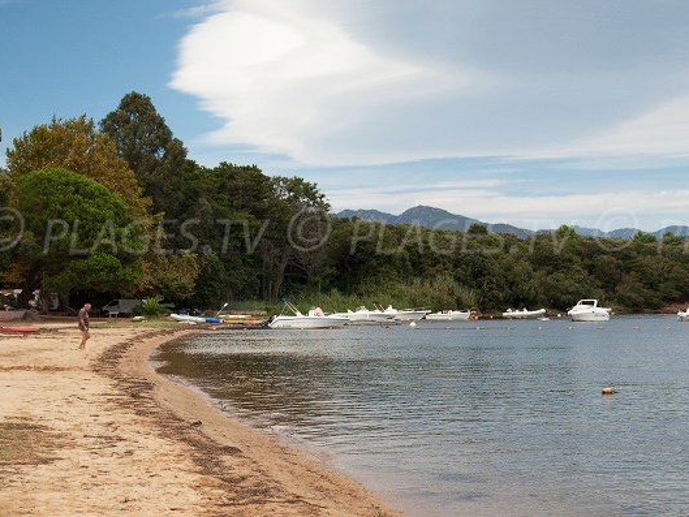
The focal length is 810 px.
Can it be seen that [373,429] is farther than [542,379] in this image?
No

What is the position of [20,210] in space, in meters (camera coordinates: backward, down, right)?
(-65.06, -3.86, -26.02)

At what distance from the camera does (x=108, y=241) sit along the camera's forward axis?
218ft

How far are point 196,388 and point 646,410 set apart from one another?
13.8 meters

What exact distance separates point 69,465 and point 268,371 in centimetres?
2187

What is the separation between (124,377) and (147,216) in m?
55.4

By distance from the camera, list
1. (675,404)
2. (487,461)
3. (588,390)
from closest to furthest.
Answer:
1. (487,461)
2. (675,404)
3. (588,390)

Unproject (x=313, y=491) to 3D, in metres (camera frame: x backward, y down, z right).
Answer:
(-11.67, 3.36, -0.45)

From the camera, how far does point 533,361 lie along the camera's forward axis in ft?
141

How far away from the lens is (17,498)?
9.56 m

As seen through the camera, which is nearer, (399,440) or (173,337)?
(399,440)

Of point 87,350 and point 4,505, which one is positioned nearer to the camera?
point 4,505

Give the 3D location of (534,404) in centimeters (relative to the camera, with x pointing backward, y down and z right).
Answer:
(-2408, 434, 566)

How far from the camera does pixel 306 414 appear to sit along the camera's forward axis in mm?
21080

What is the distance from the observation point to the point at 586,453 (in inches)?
635

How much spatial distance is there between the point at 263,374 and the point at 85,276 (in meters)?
38.2

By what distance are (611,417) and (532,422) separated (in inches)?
98.7

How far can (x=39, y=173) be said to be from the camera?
6550 cm

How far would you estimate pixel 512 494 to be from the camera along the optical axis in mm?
12665

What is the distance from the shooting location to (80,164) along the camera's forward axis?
73.9 m

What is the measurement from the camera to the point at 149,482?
10928 millimetres

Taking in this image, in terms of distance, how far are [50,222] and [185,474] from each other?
2260 inches

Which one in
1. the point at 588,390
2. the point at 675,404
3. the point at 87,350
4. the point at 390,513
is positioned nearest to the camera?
the point at 390,513
